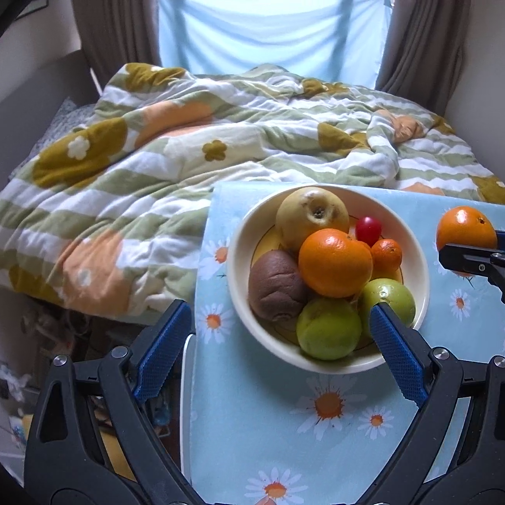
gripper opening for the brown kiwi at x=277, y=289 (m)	0.052
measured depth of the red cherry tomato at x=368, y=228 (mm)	245
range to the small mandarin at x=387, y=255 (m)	0.219
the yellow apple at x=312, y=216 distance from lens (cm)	20.8
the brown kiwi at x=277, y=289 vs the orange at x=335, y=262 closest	orange
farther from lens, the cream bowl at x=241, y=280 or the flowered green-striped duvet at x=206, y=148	flowered green-striped duvet
